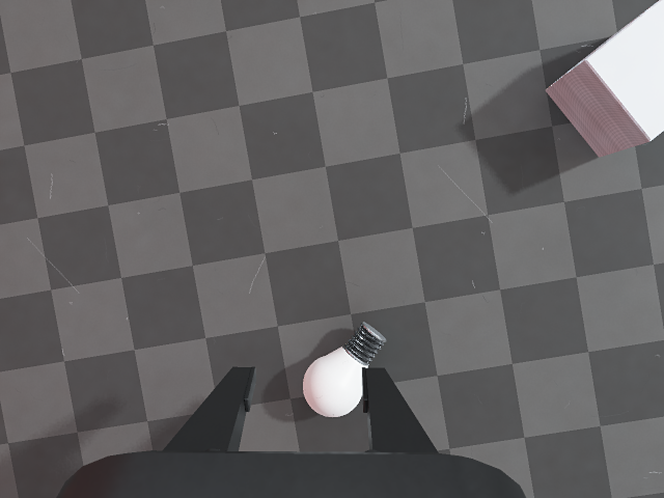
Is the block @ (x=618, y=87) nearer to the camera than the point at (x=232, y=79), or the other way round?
the block @ (x=618, y=87)
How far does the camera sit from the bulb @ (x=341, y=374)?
20.6 centimetres
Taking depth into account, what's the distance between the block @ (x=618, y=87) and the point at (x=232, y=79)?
16.0 centimetres
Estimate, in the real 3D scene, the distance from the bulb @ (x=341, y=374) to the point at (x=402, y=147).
10.4 centimetres
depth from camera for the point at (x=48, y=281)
23.3 centimetres
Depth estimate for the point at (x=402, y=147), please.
22.5 centimetres
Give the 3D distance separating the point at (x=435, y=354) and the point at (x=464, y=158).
9.1 centimetres
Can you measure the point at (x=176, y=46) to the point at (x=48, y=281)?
12.6 centimetres
